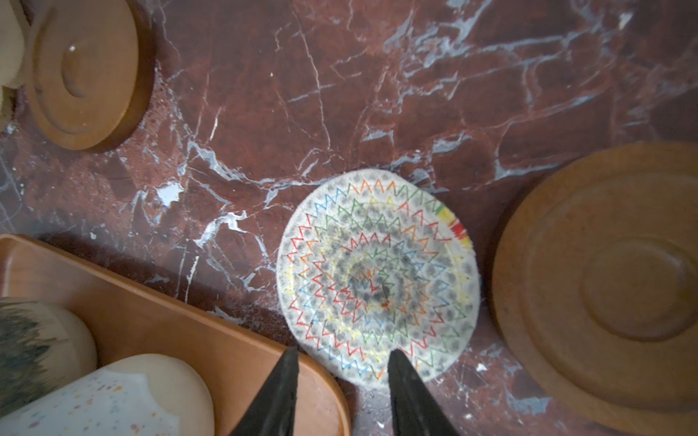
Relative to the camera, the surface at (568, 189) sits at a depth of 10.2 centimetres.
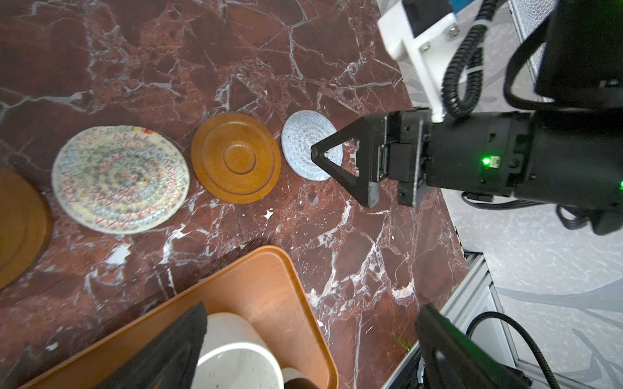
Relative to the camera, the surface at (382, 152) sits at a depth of 16.1 centimetres.
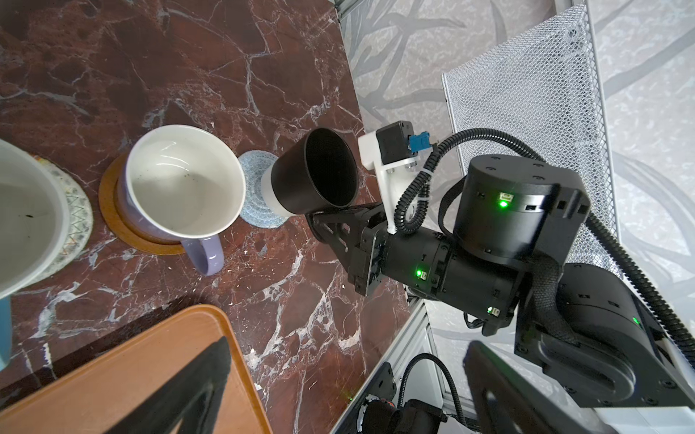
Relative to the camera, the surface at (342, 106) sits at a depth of 51.4 centimetres.
